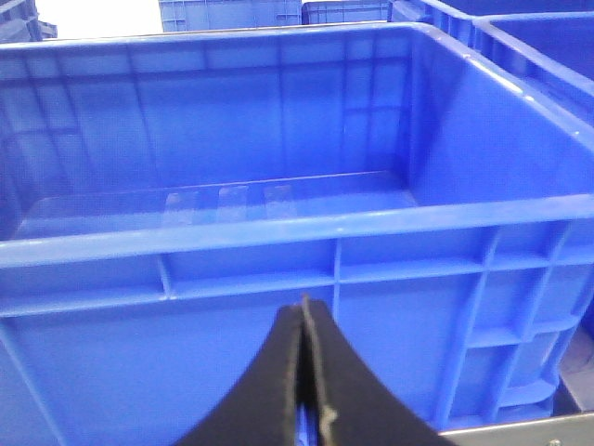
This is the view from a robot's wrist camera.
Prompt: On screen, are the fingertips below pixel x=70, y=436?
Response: No

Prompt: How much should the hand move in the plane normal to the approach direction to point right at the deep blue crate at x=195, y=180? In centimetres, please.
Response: Left by 11.5 cm, down by 7.3 cm

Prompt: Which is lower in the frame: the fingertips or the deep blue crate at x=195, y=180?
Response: The fingertips

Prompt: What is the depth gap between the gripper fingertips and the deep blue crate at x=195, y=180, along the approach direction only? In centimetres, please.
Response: 38.6 cm

